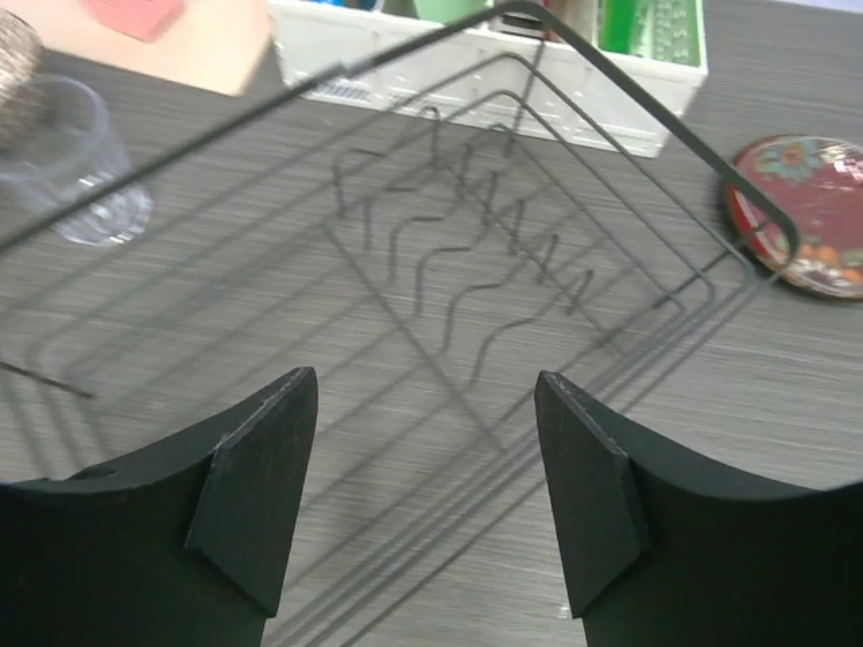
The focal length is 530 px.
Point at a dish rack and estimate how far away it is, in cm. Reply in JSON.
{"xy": [433, 262], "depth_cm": 39.8}
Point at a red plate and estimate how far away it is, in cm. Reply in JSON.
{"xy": [807, 174], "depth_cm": 44.2}
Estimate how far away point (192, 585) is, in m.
0.075
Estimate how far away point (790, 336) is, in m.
0.389
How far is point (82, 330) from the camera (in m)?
0.361
